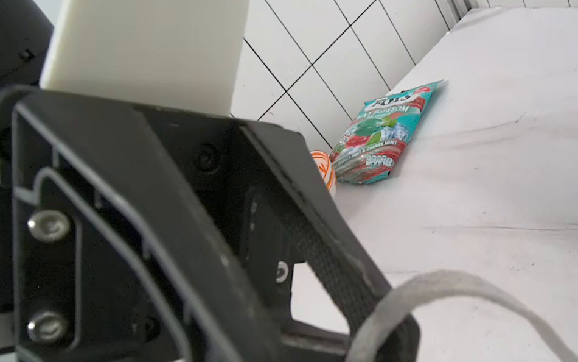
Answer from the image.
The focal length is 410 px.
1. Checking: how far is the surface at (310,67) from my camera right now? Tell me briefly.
Looks like 64.5 centimeters.
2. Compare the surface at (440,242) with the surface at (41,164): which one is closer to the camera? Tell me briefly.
The surface at (41,164), by the look of it.
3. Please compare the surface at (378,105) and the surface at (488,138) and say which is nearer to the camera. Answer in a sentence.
The surface at (488,138) is the nearer one.
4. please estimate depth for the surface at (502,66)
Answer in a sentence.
The camera is 47.2 centimeters from the surface at (502,66).
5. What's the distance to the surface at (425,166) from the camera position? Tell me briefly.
Estimated at 45.2 centimeters.
